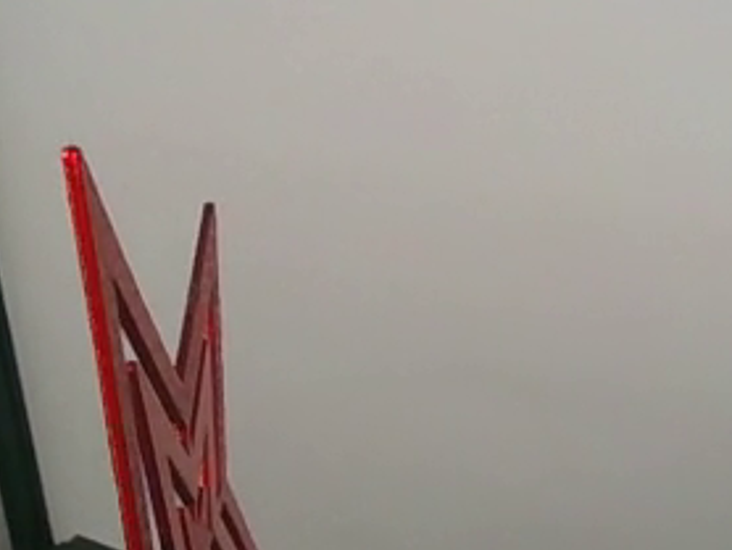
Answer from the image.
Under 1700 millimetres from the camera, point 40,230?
Yes.
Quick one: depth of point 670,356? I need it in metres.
It's 0.589 metres away.
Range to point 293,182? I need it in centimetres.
Estimated at 67.1 centimetres.
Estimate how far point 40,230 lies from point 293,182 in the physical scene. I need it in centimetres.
That's roughly 24.6 centimetres.
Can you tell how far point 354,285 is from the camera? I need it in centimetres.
The depth is 67.7 centimetres.
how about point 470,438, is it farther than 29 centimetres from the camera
Yes.
